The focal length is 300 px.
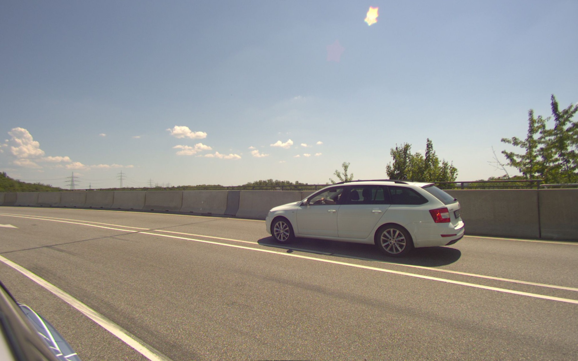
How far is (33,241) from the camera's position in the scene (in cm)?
868

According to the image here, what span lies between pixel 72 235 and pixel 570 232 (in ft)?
44.4

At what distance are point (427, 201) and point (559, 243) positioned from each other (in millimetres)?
3442

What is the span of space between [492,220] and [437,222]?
2.63 ft

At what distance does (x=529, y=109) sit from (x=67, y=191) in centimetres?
3422

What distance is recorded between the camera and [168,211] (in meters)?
16.6

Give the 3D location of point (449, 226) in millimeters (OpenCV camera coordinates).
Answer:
(2889, 803, 5272)

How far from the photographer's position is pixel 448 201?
522cm

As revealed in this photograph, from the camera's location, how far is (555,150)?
12578 mm

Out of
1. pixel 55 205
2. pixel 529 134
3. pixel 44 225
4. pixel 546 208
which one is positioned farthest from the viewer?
pixel 55 205

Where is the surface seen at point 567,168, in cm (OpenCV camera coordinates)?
(1123, -43, 1192)

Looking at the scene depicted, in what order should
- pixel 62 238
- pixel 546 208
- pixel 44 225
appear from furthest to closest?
1. pixel 44 225
2. pixel 62 238
3. pixel 546 208

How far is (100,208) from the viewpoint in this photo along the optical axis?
807 inches

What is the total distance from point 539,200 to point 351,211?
4941 millimetres

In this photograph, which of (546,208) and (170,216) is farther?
(170,216)

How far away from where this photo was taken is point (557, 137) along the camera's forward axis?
11.5m

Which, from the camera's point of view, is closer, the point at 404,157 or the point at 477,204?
the point at 477,204

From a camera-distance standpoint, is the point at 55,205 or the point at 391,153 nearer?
the point at 391,153

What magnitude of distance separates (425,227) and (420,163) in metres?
8.76

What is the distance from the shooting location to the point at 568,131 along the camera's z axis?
9.92 meters

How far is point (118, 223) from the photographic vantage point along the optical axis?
12460mm

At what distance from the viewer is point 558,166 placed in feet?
37.4

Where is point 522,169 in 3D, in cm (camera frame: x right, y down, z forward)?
(978, -42, 1234)
